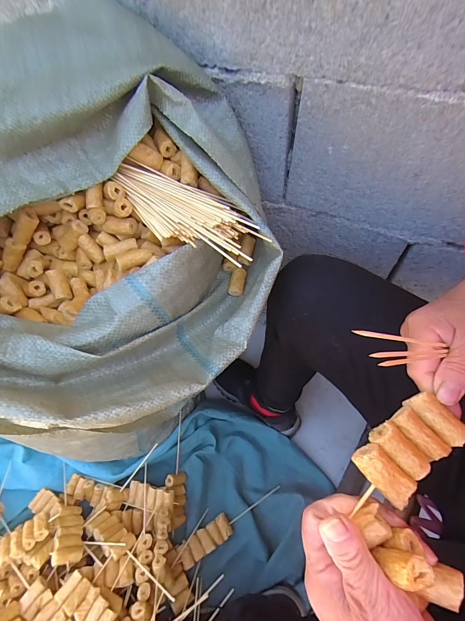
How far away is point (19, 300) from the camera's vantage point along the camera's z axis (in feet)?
1.238

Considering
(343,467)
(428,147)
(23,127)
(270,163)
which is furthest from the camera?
(343,467)

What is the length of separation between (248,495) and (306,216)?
56.9 centimetres

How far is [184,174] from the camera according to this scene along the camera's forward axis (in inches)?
15.31

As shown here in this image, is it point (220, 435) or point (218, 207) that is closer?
point (218, 207)

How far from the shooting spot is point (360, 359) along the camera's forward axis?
360 millimetres

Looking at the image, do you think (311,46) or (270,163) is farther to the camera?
(270,163)

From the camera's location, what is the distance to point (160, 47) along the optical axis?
36.5 cm

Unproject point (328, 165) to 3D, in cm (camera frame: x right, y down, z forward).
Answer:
(14.7, -22.1, 47.2)

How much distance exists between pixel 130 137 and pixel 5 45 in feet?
0.545

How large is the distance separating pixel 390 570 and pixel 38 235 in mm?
481

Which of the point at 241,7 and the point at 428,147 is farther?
the point at 428,147

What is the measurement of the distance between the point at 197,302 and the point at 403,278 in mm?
437

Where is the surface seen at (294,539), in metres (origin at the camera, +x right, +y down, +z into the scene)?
(0.115, 0.429, 0.581)

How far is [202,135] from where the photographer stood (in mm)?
354

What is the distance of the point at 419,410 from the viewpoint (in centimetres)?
23.5

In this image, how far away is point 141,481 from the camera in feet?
2.052

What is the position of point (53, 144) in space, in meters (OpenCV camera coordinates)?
(-0.212, -0.197, 0.367)

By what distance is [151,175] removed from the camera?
393 mm

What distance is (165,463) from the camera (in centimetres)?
67.1

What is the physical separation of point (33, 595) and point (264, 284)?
1.873 feet

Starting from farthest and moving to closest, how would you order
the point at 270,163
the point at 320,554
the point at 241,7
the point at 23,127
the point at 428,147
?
the point at 270,163 → the point at 428,147 → the point at 241,7 → the point at 23,127 → the point at 320,554

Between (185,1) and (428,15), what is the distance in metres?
0.269
